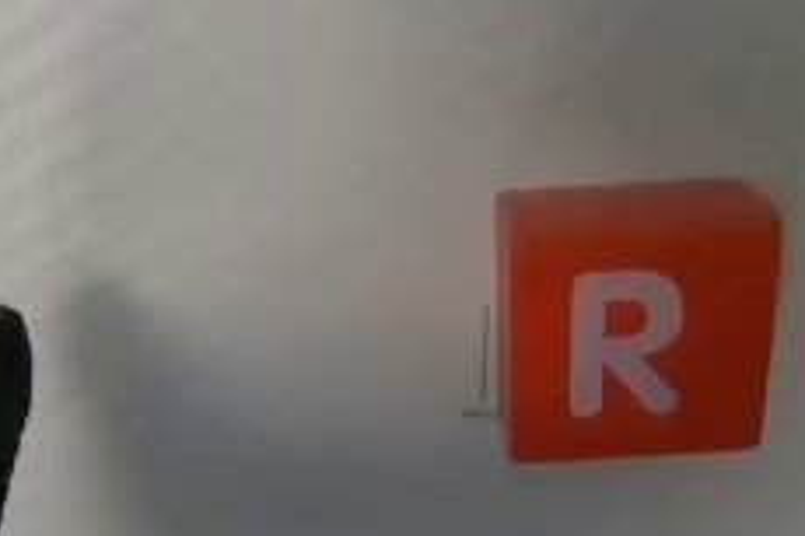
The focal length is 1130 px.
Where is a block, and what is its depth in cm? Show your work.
Pixel: (638, 264)
Edges: (498, 320), (771, 320)
Apparent span = 771 - 498 = 273 px
Actual span ≈ 3.0 cm
Depth = focal length * actual span / apparent span = 1130 * 3.0 / 273 = 12.4 cm
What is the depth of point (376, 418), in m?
0.146
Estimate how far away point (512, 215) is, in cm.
12.5
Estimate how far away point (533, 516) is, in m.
0.153
